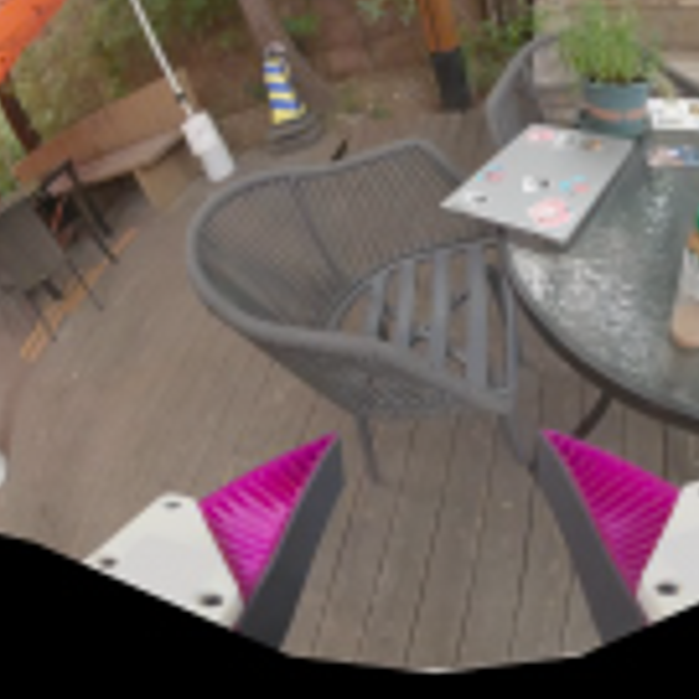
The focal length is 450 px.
**Question:** Is the distance from the camera to the grey wicker chair located at (375,282) greater than the distance to point (582,359)? (Y/N)
**Answer:** Y

**Question:** Is the distance from the camera to the wooden deck located at (142,411) greater than the distance to point (499,90)? (Y/N)
**Answer:** Y

**Question:** Is the distance from the camera to point (256,152) greater than the distance to point (396,235)? (Y/N)
**Answer:** Y

**Question:** Is the distance from the camera to point (199,147) greater than the distance to point (566,390)? (Y/N)
**Answer:** Y

**Question:** please estimate depth for point (142,121)
Use metres.
**Answer:** Looks like 2.79 meters.

